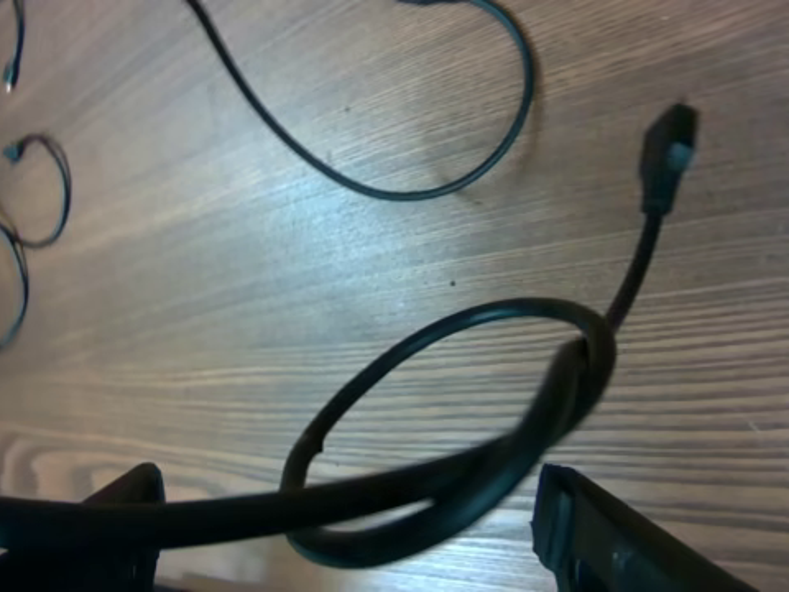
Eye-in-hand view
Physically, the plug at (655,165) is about 2.2 in in length.
